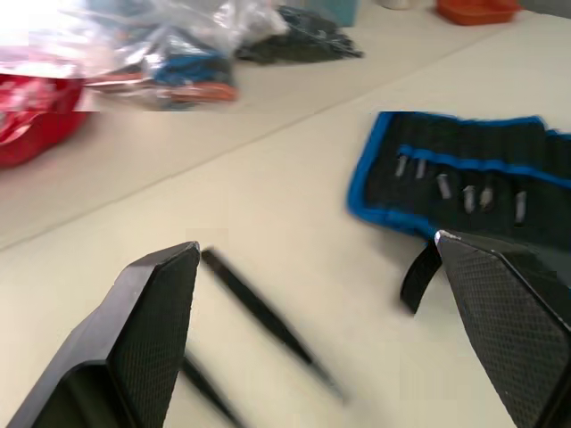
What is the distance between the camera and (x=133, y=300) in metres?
0.065

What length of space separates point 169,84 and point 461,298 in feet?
1.052

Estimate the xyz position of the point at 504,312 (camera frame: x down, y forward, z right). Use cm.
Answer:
(2.0, 7.1, 4.5)

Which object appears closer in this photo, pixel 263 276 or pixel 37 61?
pixel 263 276

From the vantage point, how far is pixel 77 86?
0.292 metres

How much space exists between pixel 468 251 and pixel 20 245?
0.758 feet

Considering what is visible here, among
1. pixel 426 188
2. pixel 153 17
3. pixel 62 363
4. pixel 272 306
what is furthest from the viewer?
pixel 153 17

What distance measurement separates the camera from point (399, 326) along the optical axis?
165mm

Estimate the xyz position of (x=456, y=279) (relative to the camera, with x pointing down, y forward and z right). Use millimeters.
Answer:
(18, 92, 45)

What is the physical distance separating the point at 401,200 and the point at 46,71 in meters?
0.286

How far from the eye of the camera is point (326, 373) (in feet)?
0.492

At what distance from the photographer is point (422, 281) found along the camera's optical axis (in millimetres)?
181

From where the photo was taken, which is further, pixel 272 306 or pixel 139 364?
pixel 272 306

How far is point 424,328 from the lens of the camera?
0.164 m

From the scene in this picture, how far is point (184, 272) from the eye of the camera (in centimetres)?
8.7

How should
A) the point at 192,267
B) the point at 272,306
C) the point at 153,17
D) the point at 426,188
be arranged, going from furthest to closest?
the point at 153,17 > the point at 426,188 > the point at 272,306 > the point at 192,267

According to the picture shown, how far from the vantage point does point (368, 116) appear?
310 mm

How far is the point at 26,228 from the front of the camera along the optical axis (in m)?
0.212

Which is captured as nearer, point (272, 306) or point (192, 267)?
point (192, 267)

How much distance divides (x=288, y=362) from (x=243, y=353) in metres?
0.020

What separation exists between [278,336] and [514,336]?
11.0 cm

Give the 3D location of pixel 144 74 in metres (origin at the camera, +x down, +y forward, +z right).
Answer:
(-0.126, 0.317, -0.128)

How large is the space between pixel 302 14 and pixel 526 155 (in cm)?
29.6
